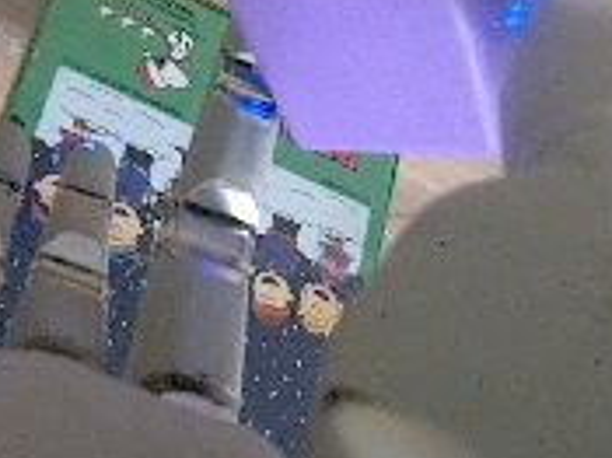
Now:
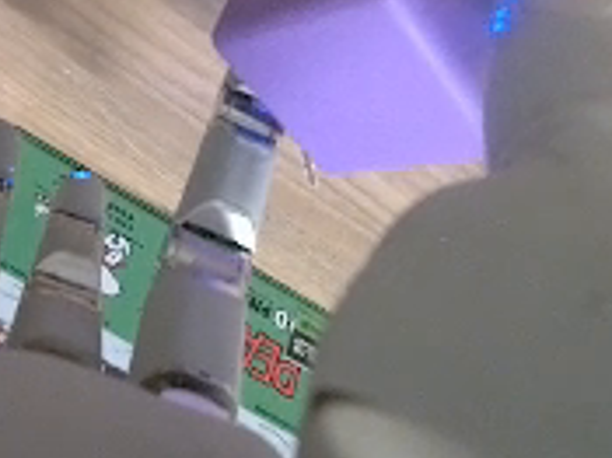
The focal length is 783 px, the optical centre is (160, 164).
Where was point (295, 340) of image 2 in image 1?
hidden
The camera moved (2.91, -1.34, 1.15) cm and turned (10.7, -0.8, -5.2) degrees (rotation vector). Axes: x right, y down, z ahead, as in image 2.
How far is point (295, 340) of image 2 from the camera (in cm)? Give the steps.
Same point in image 1: hidden, so can't triangulate
Depth ≈ 29.3 cm
